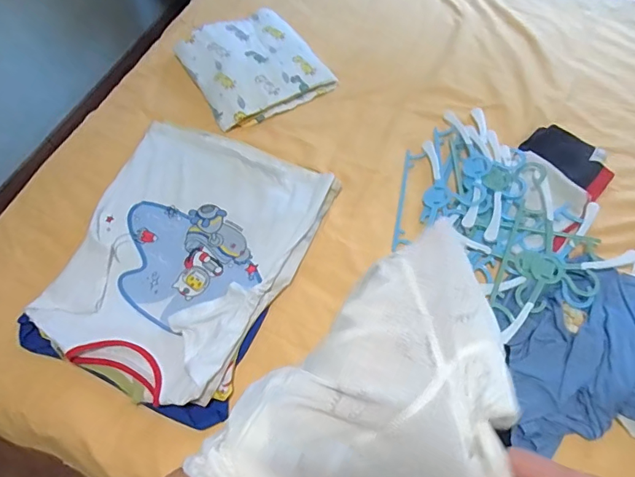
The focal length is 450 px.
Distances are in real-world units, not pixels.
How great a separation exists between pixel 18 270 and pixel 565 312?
3.418 feet

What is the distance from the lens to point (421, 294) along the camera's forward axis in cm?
31.9

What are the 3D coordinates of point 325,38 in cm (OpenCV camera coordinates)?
(2.0, -51.1, 116.2)

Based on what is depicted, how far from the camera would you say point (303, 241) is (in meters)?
0.86

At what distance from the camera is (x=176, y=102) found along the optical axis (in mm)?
1090

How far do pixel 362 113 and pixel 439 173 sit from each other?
233 millimetres

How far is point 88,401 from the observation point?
0.74 meters

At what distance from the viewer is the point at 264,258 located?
33.04 inches

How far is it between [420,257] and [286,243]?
53.4 centimetres

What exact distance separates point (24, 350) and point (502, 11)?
4.307 ft

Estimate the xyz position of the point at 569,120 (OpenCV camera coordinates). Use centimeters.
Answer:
(54.1, -25.4, 97.5)

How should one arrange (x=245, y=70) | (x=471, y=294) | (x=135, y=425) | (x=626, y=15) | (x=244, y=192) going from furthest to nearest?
(x=626, y=15)
(x=245, y=70)
(x=244, y=192)
(x=135, y=425)
(x=471, y=294)

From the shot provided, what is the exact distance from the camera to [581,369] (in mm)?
727

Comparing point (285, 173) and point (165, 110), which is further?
point (165, 110)

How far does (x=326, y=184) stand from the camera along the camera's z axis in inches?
35.02

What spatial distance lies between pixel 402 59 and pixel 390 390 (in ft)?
3.26

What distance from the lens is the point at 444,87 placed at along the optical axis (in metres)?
1.05

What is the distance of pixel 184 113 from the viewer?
42.99 inches

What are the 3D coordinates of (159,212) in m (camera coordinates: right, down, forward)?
(-0.312, -0.050, 0.896)

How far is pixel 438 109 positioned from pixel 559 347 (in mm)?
553

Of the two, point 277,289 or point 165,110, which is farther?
point 165,110

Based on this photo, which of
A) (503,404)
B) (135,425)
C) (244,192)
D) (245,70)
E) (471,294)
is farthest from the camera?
(245,70)
